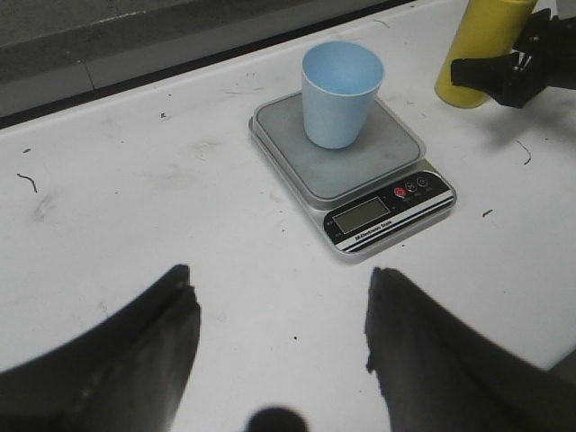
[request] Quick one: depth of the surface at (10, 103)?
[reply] approximately 48.5 cm
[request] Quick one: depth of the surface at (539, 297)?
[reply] approximately 40.3 cm
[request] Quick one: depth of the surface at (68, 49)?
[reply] approximately 46.2 cm
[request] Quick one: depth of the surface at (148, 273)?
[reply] approximately 39.9 cm
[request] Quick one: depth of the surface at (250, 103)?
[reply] approximately 53.8 cm
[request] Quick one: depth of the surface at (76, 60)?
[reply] approximately 47.7 cm
